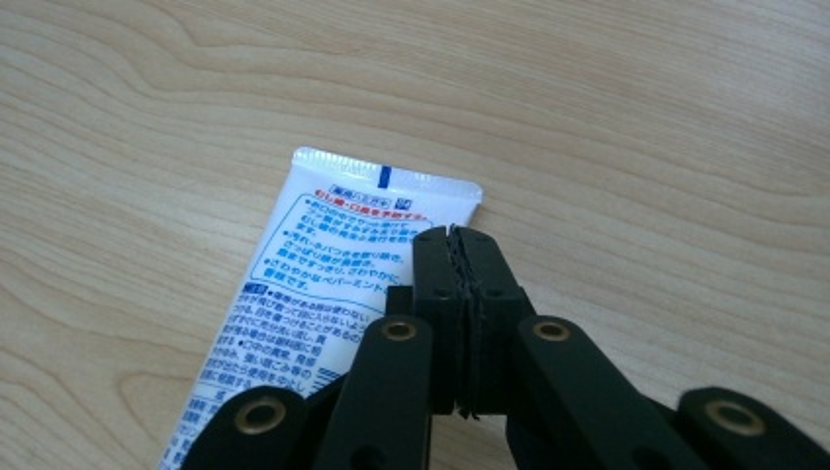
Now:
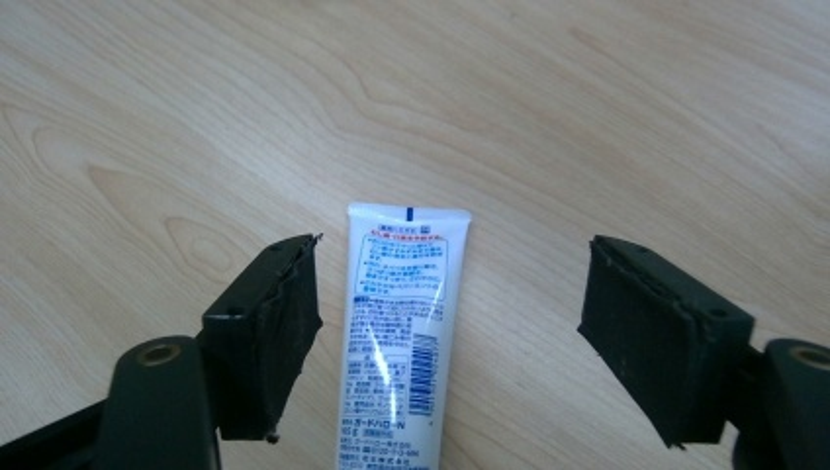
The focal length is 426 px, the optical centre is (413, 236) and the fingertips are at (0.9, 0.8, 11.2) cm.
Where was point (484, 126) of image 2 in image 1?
[360, 44]
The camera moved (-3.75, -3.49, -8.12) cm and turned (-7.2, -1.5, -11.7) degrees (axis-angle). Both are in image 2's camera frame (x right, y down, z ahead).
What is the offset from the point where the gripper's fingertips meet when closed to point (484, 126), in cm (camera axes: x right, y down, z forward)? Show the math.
In image 1: (360, 44)
Lens distortion: small
Without the rotation = (360, 44) rotated by (7.2, 1.5, 11.7) degrees = (416, -30)
Disparity in y = -30 - 126 = -156 px
Pixels from centre = -30 - 236 = -266 px
Depth = (focal length * move down - pixels from centre * move ahead) / disparity = (426 * (-3.49) - (-266) * (-8.12)) / (-156) = (-1486.74 - 2159.92) / (-156) = -3646.66 / (-156) = 23.4 cm
Right of the camera = (x - centre x) * depth / focal length = (484 - 413) * 23.4 / 426 = 3.9 cm
Down from the camera = (y - centre y) * depth / focal length = (126 - 236) * 23.4 / 426 = -6.0 cm
Offset = (right, down, depth) - fingertips = (3.9, -6.0, 23.4) - (0.9, 0.8, 11.2) = (3.0, -6.8, 12.2) cm
Would closing now pinch that exact spot? no
